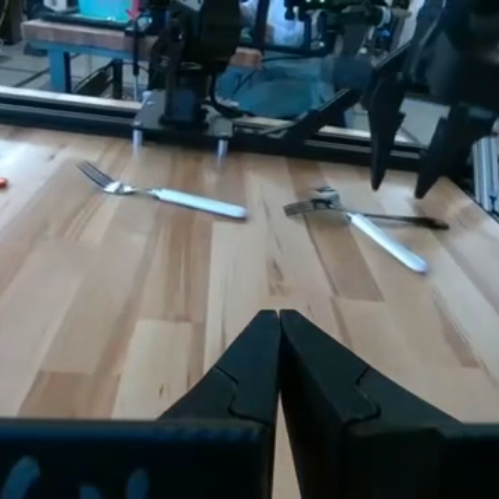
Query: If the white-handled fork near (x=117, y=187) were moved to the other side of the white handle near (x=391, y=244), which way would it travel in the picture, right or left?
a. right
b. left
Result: a
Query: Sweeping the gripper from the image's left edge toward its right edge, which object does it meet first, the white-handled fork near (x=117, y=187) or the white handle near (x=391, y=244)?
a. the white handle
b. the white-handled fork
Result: b
